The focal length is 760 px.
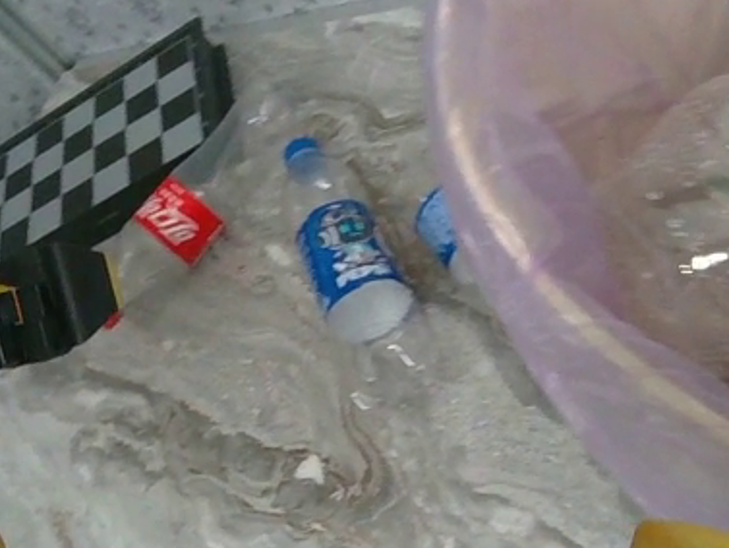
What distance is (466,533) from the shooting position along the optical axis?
0.418 metres

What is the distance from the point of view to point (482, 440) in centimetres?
44.1

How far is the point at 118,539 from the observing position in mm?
519

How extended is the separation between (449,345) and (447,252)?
0.202ft

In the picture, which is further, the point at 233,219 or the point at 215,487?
the point at 233,219

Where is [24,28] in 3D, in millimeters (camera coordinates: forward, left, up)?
(898, 418, 302)

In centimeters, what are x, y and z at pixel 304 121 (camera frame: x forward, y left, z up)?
(65.4, 5.3, 13.2)

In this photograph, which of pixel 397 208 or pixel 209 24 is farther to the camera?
pixel 209 24

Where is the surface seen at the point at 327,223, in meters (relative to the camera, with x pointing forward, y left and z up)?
(0.497, 0.025, 0.033)

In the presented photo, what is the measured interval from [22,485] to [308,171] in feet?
1.116

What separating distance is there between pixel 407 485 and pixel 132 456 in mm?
224

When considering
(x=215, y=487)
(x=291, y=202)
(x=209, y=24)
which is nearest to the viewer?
(x=215, y=487)

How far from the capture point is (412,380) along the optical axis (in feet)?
1.578

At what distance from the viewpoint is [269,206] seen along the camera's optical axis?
2.031 feet

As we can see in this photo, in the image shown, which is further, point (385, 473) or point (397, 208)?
point (397, 208)

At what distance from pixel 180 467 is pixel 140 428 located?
5.6 cm

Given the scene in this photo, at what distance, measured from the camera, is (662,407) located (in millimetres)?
114

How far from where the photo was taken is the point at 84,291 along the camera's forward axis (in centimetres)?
43.0

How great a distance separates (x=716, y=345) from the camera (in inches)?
6.66

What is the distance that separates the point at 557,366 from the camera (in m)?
0.132

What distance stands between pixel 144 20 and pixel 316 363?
0.523m

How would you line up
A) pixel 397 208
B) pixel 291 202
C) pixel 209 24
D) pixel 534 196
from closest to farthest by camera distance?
1. pixel 534 196
2. pixel 397 208
3. pixel 291 202
4. pixel 209 24

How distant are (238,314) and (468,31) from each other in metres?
0.429
